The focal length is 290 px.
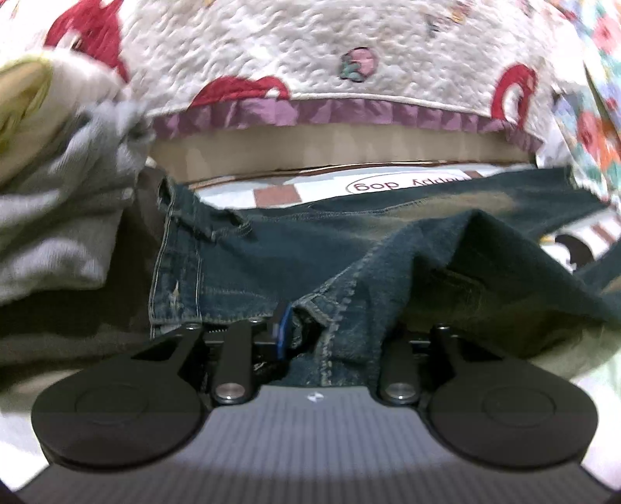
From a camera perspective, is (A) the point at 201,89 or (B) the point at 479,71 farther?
(B) the point at 479,71

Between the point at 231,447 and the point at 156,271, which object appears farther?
the point at 156,271

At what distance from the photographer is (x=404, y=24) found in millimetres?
407

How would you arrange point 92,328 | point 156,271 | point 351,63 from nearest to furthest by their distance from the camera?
1. point 92,328
2. point 156,271
3. point 351,63

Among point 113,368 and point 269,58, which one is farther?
point 269,58

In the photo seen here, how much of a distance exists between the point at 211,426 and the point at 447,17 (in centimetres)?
67.1

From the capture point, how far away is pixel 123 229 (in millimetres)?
195

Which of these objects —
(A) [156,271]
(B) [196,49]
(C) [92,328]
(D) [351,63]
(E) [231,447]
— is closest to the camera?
(E) [231,447]

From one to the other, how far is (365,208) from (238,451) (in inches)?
14.49

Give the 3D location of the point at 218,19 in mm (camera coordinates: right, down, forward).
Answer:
(-147, -345, 336)

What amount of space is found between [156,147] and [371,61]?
0.41 metres

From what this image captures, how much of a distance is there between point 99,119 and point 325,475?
20.4cm

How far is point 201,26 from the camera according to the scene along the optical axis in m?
0.34

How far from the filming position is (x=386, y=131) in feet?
1.74

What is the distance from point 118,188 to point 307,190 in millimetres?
323

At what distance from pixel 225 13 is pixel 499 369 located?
51.0 centimetres

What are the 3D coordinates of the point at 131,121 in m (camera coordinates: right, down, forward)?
(-0.173, -0.114, 0.220)

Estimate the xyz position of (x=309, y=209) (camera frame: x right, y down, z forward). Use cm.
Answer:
(-0.5, -4.3, 39.1)

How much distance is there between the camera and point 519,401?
48 mm

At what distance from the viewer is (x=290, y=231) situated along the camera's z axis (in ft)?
1.11

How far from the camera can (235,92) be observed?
1.269 ft

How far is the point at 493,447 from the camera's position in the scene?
1.48 inches

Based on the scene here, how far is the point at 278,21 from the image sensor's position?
0.37 meters
